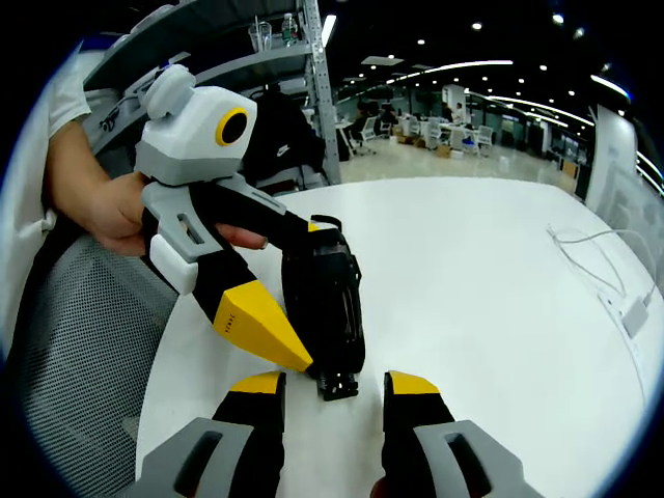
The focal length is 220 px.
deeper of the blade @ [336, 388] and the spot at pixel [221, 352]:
The spot at pixel [221, 352]
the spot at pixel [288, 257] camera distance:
13.6 cm
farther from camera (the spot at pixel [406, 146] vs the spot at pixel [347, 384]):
The spot at pixel [406, 146]
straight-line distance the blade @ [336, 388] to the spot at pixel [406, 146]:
438.9 cm
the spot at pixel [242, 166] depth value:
82.7 cm
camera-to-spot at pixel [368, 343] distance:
16.6 cm
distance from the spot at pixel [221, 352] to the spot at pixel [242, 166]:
88.0 cm
